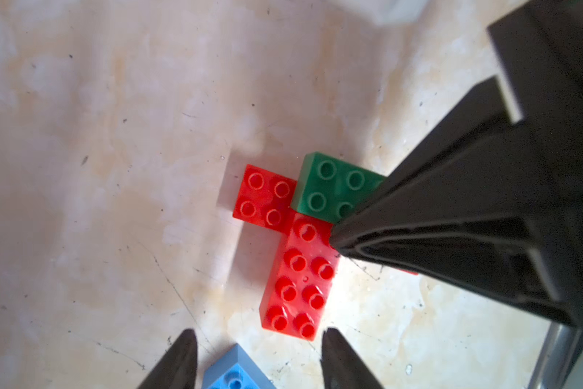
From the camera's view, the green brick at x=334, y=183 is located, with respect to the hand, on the right.
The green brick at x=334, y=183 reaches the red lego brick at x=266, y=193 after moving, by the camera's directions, 3.6cm to the left, 0.4cm down and 1.6cm forward.
